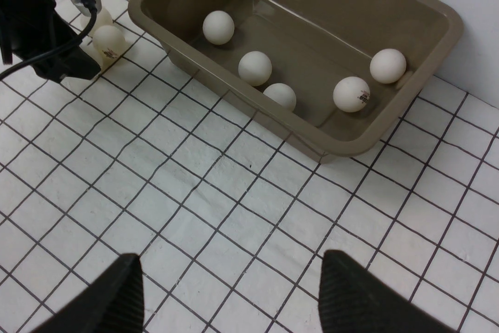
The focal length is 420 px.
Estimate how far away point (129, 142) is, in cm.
48.5
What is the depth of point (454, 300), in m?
0.407
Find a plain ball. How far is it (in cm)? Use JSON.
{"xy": [387, 63], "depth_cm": 49.1}
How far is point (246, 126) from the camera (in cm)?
49.3
